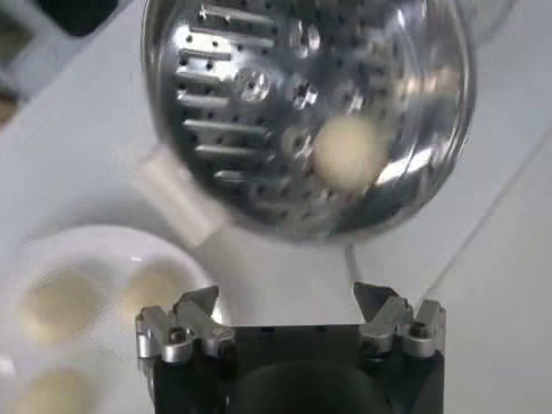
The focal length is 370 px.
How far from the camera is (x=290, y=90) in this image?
1.245ft

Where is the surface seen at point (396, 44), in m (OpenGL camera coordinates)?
(0.132, 0.178, -0.406)

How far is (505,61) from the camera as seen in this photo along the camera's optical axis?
62.0 centimetres

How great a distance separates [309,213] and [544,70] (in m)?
0.557

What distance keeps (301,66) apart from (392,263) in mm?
338

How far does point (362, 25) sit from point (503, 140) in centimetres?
37.6

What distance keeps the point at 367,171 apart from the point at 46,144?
0.393m

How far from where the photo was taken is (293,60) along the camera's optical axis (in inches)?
14.95

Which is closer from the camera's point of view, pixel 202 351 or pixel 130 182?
pixel 202 351

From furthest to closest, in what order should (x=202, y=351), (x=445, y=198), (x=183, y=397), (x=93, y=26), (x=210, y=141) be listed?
(x=93, y=26) → (x=445, y=198) → (x=210, y=141) → (x=202, y=351) → (x=183, y=397)

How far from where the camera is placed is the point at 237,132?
369 mm

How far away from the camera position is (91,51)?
1.560 feet

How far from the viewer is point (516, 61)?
626mm

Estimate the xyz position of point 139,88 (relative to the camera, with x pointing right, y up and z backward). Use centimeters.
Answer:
(-17.9, 15.6, -48.9)

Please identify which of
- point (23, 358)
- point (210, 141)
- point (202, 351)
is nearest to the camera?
point (202, 351)

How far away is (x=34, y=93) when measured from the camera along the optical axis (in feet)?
3.057

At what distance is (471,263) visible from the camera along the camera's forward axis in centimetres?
59.6

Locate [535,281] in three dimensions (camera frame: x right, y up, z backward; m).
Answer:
(0.449, -0.129, -0.630)

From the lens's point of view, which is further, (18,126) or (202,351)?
(18,126)

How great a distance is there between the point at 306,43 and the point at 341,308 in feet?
1.211

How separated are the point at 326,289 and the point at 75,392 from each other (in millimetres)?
358

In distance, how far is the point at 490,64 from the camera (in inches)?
24.15

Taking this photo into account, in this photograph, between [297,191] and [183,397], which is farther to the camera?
[297,191]
